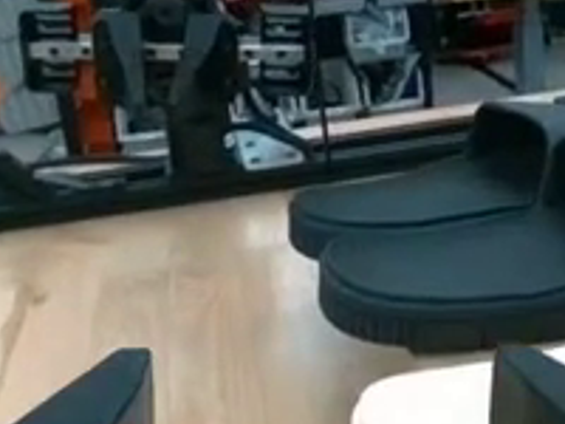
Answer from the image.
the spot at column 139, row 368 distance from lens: 10 cm.
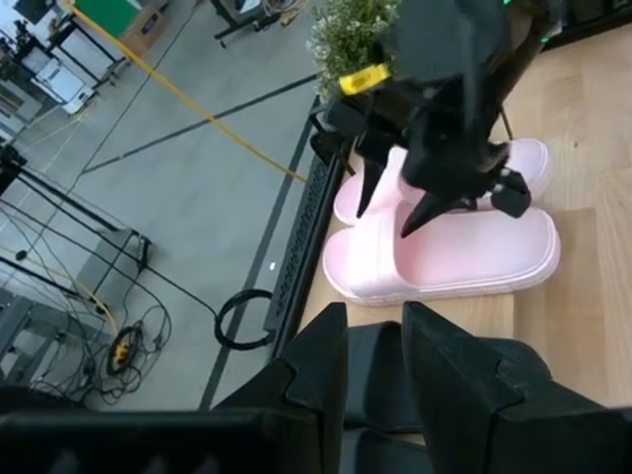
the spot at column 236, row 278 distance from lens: 213 cm.
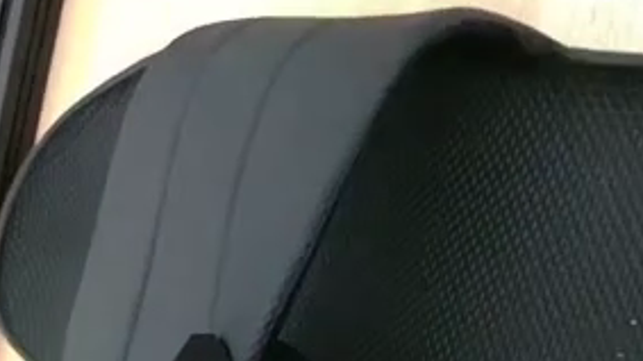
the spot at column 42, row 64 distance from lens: 27 cm.
